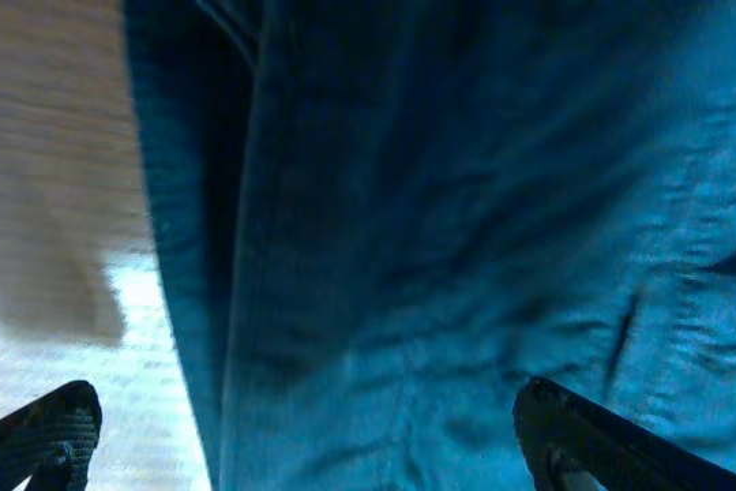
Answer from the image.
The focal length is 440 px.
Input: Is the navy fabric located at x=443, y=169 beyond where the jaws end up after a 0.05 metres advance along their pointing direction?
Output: No.
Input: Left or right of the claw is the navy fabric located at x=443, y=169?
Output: Right.
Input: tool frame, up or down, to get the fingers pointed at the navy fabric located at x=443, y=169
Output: Up.
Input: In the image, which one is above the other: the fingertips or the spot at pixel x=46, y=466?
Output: The fingertips.
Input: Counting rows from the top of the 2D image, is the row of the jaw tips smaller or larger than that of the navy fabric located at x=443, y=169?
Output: Larger.
